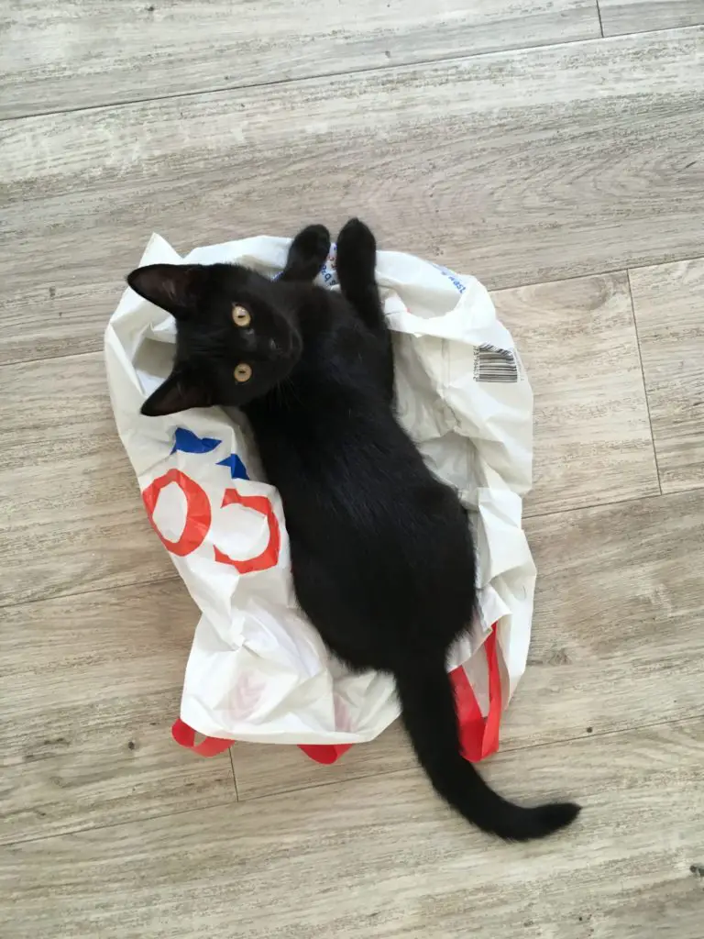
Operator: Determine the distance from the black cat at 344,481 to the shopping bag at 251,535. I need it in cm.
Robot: approximately 9.1 cm
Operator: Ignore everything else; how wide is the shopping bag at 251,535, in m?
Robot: approximately 0.398 m
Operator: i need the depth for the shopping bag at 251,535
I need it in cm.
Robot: approximately 81.2 cm
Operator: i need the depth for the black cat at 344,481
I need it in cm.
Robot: approximately 77.5 cm
